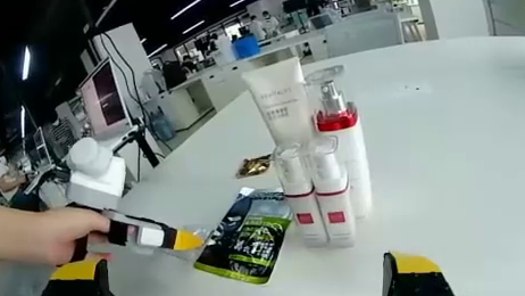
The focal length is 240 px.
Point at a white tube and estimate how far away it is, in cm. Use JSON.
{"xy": [275, 84], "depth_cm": 21.8}
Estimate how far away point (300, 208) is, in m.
0.22
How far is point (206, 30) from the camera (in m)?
4.99
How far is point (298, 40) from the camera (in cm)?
247.9
